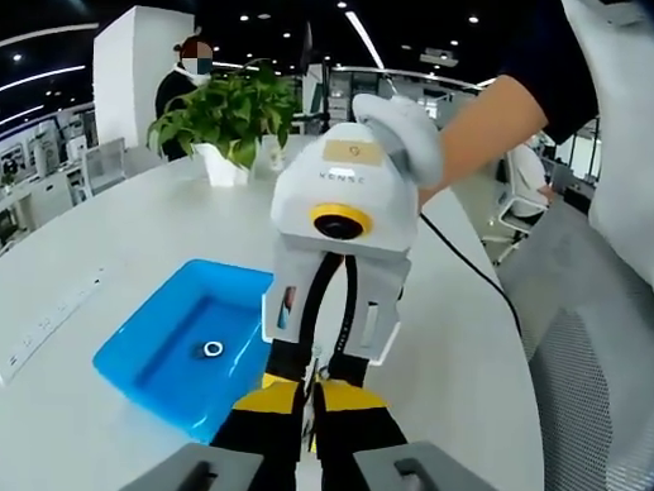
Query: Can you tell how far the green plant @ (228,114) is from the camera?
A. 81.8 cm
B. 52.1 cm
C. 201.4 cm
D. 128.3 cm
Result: B
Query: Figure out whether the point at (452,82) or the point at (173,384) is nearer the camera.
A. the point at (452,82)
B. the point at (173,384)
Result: B
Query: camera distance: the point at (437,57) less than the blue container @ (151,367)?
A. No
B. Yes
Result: A
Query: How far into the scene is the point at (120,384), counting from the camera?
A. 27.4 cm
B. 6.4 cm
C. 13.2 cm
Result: C
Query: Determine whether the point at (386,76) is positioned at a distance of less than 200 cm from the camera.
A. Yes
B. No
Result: B
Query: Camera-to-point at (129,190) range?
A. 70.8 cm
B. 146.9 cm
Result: A
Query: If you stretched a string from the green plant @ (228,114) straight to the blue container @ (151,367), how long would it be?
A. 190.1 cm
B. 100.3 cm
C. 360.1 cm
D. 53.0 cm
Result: D
